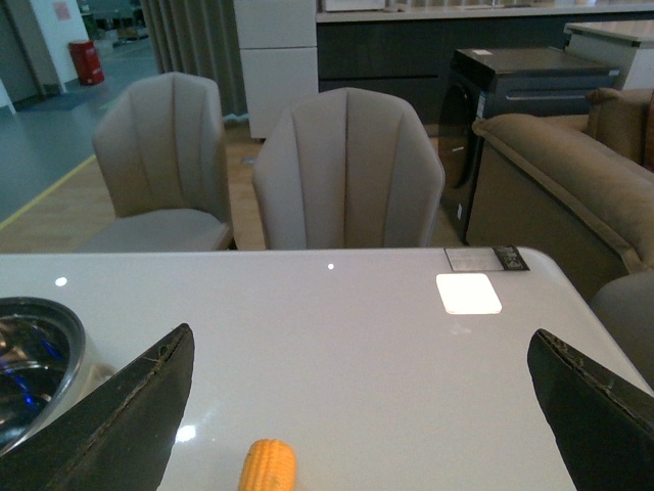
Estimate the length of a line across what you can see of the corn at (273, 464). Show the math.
Actual size: about 4.9 cm
Opposite edges: (243, 464), (296, 464)
Size in the image = 296 - 243 = 53 px
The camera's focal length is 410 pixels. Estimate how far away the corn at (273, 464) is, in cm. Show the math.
Depth = focal length * actual size / size in the image = 410 * 4.9 / 53 = 37.9 cm
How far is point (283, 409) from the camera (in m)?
0.492
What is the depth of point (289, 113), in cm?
101.6
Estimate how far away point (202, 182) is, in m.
1.423
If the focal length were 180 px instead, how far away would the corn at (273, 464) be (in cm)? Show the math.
Depth = focal length * actual size / size in the image = 180 * 4.9 / 53 = 16.6 cm
